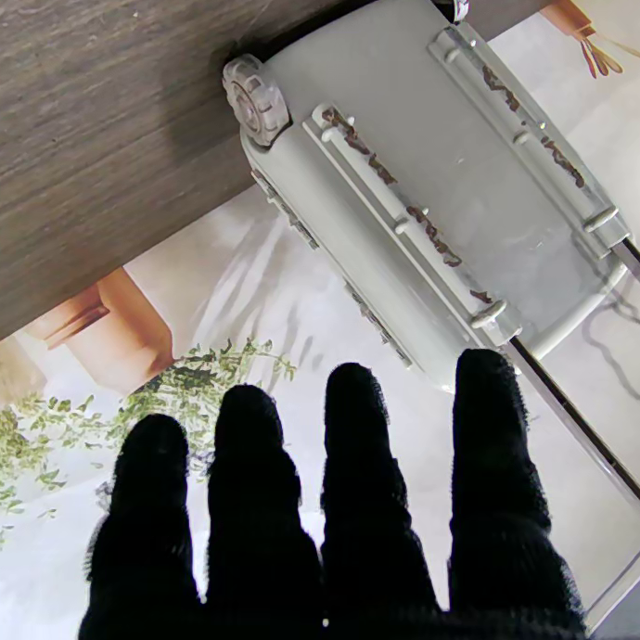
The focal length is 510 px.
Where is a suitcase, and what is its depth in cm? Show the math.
Position in the image: (417, 168)
Opposite edges: (396, 353), (612, 203)
Apparent span = √((612 - 396)² + (353 - 203)²) = 263 px
Actual span ≈ 17.9 cm
Distance from the camera = focal length · actual span / apparent span = 510 · 17.9 / 263 = 34.7 cm
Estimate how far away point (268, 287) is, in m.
0.54
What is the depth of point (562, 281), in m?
0.34
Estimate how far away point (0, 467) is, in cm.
47.0
